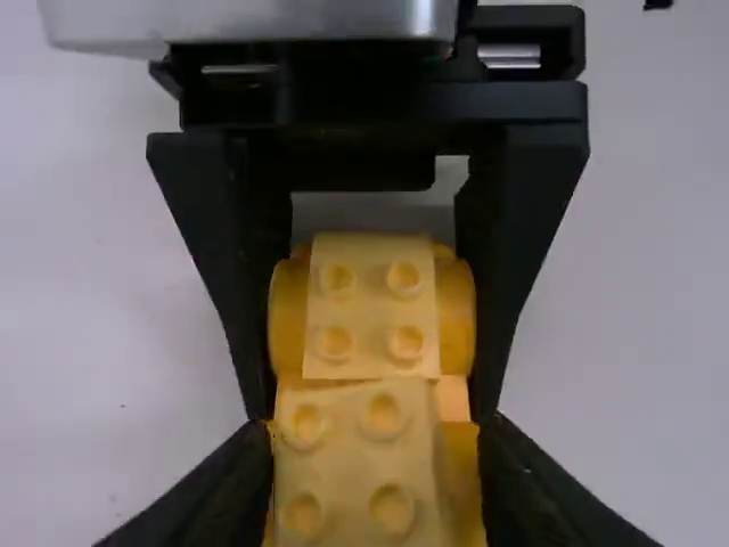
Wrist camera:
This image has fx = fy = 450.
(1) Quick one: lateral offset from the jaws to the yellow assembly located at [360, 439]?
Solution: left: 0.003 meters
